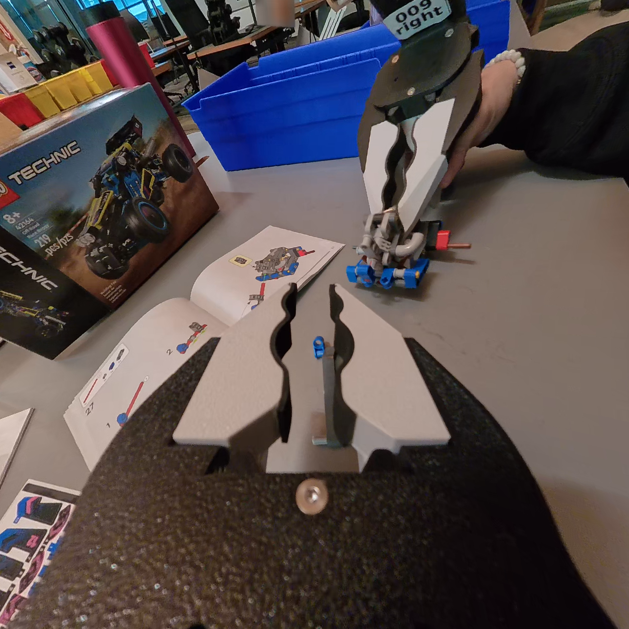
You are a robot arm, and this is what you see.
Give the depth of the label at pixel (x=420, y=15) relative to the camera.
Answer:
18.9 cm
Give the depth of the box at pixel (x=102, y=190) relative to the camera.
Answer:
25.1 cm
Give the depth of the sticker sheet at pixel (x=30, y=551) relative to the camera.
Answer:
15.9 cm
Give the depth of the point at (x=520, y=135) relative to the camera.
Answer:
24.5 cm
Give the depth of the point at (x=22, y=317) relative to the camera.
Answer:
22.9 cm
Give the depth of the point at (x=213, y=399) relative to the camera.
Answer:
7.3 cm
